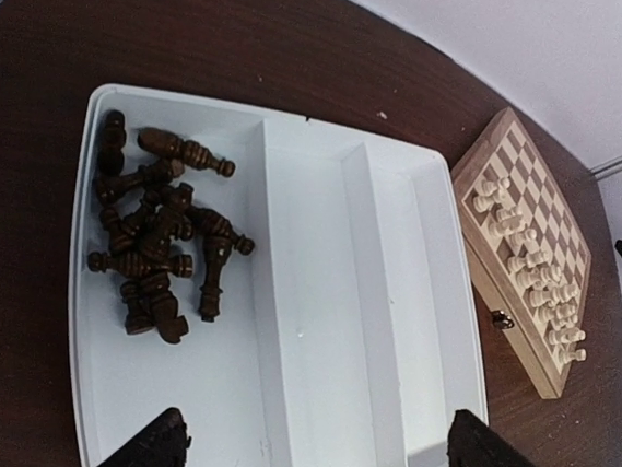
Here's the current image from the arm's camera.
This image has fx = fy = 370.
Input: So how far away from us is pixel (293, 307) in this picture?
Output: 23.3 centimeters
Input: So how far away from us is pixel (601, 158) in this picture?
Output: 71.5 centimeters
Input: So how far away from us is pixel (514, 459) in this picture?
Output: 6.1 centimeters
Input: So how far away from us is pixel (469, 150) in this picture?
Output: 38.2 centimeters
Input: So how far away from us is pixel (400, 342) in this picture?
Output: 26.5 centimeters
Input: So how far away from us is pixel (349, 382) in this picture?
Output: 23.5 centimeters
